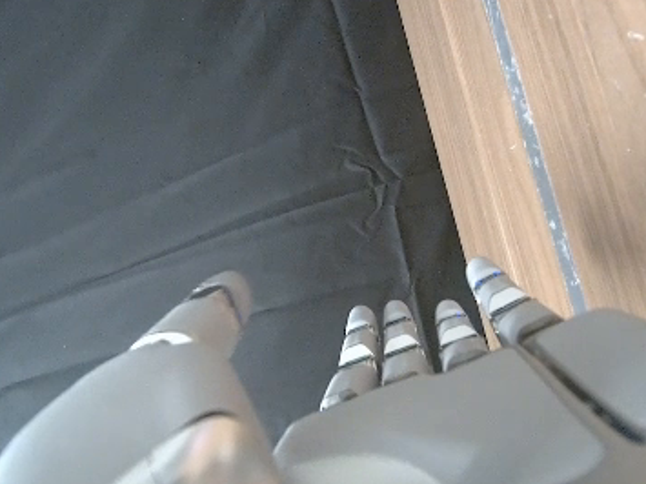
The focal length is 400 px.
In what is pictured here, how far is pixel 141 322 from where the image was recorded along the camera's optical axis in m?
0.533

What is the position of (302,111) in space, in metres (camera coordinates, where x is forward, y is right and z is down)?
(0.555, -0.024, -0.155)

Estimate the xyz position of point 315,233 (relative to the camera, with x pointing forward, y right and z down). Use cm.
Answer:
(51.6, -0.7, -0.7)

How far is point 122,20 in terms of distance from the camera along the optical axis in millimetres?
648

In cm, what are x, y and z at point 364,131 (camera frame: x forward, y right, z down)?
(53.3, 5.6, -12.8)

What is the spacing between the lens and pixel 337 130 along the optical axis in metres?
0.540

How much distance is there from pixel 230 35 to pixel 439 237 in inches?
15.41

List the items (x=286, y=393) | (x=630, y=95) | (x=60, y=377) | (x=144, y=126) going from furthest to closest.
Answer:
(x=144, y=126) → (x=60, y=377) → (x=286, y=393) → (x=630, y=95)

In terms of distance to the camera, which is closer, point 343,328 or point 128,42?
point 343,328

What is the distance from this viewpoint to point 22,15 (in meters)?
0.692

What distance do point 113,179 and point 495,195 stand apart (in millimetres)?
503

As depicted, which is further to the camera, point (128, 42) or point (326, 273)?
point (128, 42)

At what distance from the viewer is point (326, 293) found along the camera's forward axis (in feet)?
1.636

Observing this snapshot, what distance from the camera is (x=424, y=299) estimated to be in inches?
18.87

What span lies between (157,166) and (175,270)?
138 millimetres

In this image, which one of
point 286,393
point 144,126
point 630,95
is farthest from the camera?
point 144,126

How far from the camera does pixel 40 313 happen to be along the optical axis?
565 millimetres

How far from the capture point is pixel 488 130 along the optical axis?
0.325 metres

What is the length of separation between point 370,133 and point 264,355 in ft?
0.955

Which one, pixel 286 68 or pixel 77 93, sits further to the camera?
pixel 77 93

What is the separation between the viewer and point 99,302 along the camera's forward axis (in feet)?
1.808

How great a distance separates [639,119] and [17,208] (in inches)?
28.34

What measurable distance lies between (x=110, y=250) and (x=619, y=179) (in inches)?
22.53
